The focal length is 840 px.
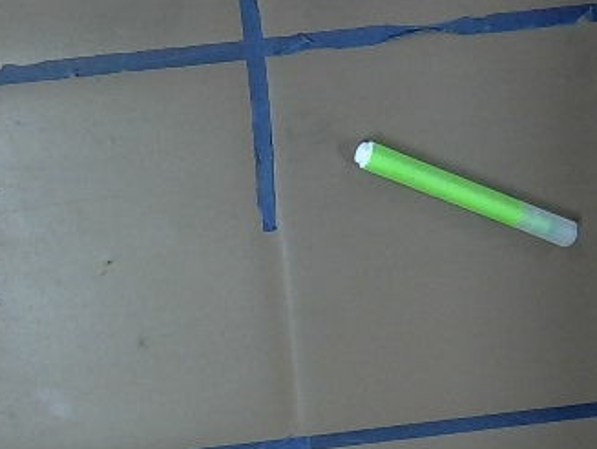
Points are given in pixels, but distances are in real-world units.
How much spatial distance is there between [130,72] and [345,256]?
0.16 metres

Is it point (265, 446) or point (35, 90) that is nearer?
point (35, 90)

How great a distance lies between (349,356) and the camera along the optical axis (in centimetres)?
50.2

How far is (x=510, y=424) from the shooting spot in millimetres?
521

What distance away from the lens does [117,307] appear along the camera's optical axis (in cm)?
48.5

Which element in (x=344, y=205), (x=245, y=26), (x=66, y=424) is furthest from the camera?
(x=66, y=424)

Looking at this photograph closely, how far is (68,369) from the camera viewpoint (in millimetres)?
495

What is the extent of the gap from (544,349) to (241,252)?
0.629ft

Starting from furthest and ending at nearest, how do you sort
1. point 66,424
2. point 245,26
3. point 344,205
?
point 66,424 > point 344,205 > point 245,26

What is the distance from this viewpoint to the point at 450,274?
0.49m

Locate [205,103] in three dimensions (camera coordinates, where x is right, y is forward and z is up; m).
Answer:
(-0.050, 0.453, 0.065)

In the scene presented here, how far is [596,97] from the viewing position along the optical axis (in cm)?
46.3

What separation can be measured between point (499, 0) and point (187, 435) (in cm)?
30.8

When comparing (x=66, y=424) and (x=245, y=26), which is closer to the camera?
(x=245, y=26)

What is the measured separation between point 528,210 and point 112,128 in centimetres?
23.3

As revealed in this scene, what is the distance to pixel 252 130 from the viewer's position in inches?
18.07

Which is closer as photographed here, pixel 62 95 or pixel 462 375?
pixel 62 95

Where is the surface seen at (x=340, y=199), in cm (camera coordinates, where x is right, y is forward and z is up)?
(2.4, 47.3, 1.4)

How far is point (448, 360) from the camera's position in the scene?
50.6 centimetres

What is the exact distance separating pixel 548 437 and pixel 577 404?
0.03 metres

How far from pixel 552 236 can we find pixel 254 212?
0.17 m

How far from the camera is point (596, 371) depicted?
1.683 ft

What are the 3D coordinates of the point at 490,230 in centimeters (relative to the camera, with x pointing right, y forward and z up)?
(11.0, 48.3, -0.4)
